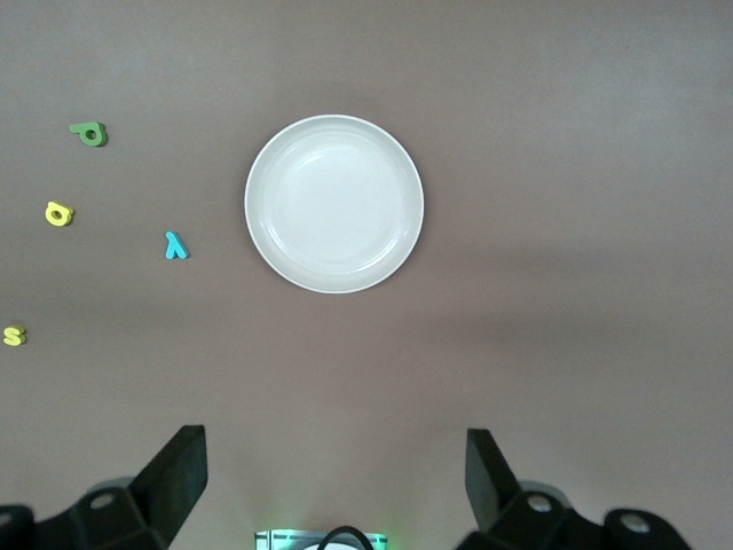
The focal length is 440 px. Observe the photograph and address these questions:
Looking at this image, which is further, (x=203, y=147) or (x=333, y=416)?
(x=333, y=416)

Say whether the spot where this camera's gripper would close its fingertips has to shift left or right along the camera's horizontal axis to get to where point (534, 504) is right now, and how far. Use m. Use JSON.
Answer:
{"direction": "right", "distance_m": 0.050}

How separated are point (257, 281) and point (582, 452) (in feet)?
1.657

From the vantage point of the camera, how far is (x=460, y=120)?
19.29 inches

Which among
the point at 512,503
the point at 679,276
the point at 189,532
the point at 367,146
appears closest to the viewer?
the point at 512,503

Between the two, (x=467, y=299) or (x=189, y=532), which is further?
(x=189, y=532)

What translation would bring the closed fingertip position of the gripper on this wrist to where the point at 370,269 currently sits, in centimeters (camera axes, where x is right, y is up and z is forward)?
(1.2, 6.8, 36.1)

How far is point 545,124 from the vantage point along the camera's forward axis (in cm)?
49.2

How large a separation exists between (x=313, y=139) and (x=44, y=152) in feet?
0.994

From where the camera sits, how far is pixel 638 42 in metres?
0.471

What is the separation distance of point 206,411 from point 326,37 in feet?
1.587

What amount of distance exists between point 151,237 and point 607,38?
0.555 meters

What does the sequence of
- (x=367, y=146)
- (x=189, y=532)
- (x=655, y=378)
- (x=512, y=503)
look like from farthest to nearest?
(x=189, y=532) > (x=655, y=378) > (x=367, y=146) > (x=512, y=503)

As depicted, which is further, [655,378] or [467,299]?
[655,378]

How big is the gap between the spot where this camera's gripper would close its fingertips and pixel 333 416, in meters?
0.453

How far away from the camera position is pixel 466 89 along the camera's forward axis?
48.0 centimetres

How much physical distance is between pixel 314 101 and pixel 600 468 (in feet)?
2.049

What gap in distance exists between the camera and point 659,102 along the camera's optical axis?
0.488 m

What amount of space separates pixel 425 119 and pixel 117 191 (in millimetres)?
360

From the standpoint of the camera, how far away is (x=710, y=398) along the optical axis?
0.598 metres

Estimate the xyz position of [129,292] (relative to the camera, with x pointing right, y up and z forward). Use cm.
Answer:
(-29.4, -2.0, 54.1)

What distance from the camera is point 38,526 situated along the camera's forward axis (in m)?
0.105

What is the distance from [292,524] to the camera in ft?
2.133

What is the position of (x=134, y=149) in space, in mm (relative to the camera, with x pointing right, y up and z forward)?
(-263, 142, 492)

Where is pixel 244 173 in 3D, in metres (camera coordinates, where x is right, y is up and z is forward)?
(-0.142, 0.117, 0.502)

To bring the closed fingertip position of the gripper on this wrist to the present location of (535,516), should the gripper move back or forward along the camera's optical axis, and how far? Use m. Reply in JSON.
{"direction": "back", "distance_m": 0.064}

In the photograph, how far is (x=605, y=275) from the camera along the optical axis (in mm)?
545
